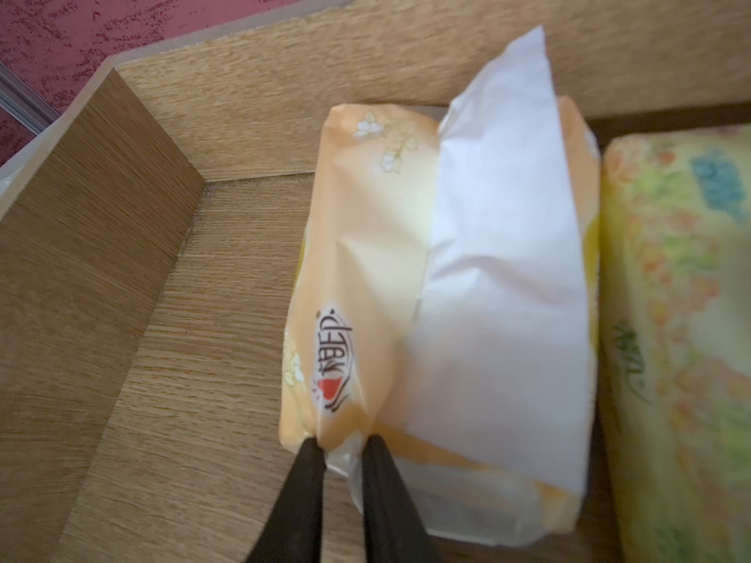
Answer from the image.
<question>how much up/down does the arm need to go, in the gripper's own frame, to face the pale orange tissue pack at pixel (356, 272) straight on</question>
<answer>1.7 in up</answer>
<question>Looking at the image, how far left or right of the fingertips is the pale orange tissue pack at pixel (356, 272)?</question>
<answer>0.2 in right</answer>
<question>By how much should the gripper move forward to bring its tips level with the pale orange tissue pack at pixel (356, 272)?</question>
<answer>around 1.1 in</answer>
